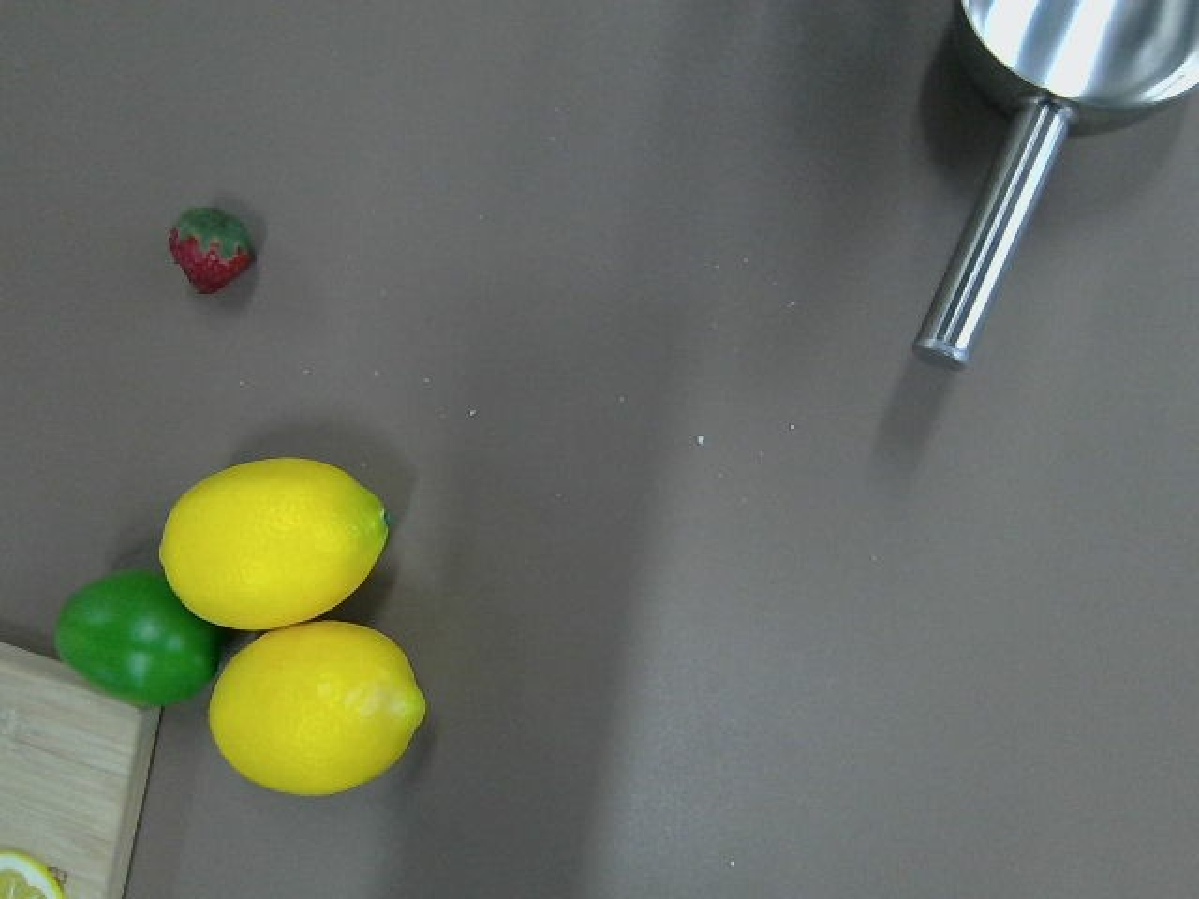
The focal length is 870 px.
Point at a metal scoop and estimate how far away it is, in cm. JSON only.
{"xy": [1080, 66], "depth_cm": 30.4}
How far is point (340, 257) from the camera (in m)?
0.376
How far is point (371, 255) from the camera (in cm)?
37.4
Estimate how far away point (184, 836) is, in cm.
39.5
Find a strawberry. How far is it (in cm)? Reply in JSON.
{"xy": [210, 242], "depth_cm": 35.5}
